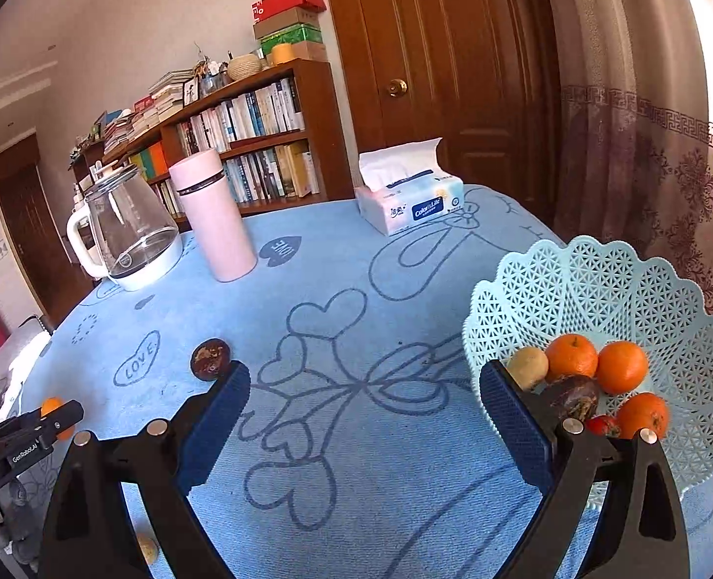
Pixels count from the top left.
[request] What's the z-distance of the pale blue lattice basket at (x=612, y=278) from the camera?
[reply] It's roughly 186 millimetres from the lens.
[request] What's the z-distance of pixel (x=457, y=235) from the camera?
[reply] It's roughly 340 millimetres from the lens.
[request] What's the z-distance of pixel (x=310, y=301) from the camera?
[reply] It's roughly 293 millimetres from the lens.
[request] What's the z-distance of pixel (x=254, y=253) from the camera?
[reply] It's roughly 407 millimetres from the lens.
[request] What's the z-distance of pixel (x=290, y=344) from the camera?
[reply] It's roughly 251 millimetres from the lens.
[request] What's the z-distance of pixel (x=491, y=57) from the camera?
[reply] It's roughly 739 millimetres from the lens.
